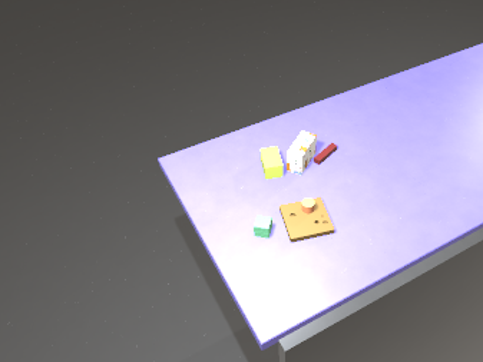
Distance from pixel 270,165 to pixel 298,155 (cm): 7.8
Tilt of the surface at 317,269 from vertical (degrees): 90
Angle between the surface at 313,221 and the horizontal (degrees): 1
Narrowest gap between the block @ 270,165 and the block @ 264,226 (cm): 15.1
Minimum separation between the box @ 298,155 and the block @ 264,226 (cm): 18.6
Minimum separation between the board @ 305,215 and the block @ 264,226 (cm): 2.9
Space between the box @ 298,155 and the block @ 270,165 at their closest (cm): 1.3
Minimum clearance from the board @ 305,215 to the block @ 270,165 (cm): 10.5
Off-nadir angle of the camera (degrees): 45
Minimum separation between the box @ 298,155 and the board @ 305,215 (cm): 9.7
